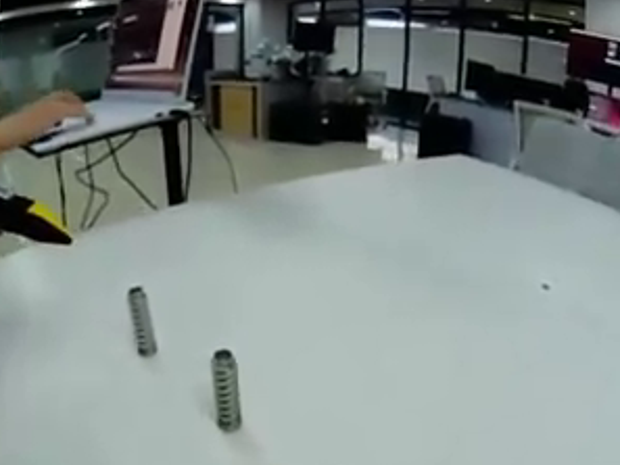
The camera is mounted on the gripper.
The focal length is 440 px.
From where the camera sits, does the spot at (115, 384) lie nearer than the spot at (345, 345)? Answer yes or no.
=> yes
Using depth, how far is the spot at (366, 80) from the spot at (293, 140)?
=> approximately 1.22 m
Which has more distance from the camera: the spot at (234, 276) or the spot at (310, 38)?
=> the spot at (310, 38)
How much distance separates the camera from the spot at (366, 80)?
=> approximately 5.25 m
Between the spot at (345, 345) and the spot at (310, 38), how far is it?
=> approximately 5.20 m
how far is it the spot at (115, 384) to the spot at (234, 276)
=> approximately 0.19 m
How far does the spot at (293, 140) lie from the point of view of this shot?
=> approximately 5.11 m
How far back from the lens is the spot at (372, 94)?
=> approximately 5.31 m
